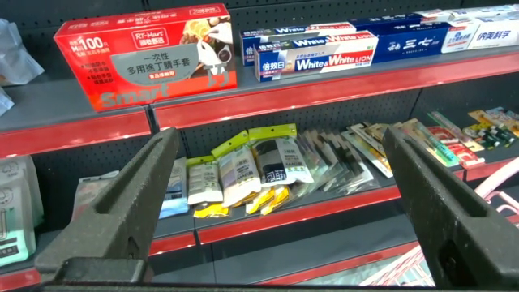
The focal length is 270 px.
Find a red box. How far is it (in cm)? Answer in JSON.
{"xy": [144, 57], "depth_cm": 38.5}
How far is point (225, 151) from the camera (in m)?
0.839
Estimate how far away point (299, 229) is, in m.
1.046
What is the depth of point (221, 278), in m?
0.959
